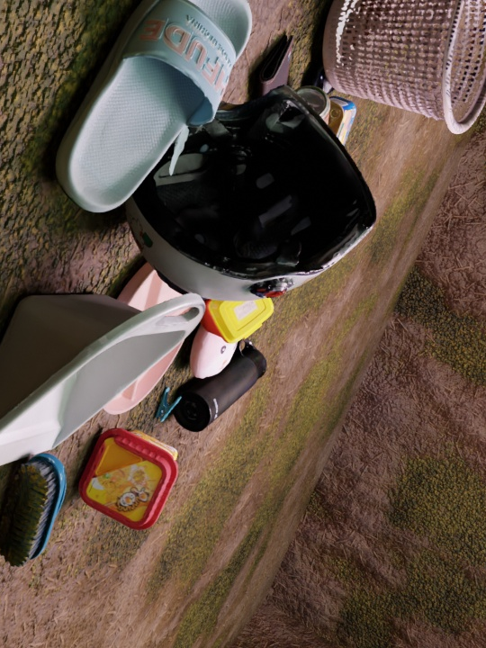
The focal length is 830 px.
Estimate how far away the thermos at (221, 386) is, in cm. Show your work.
Opposite edges: (176, 421), (258, 349)
Real size across the view: about 18.2 cm
Apparent size = sqrt((258 - 176)^2 + (421 - 349)^2) = 109 px
Depth = focal length * real size / apparent size = 830 * 18.2 / 109 = 138.6 cm
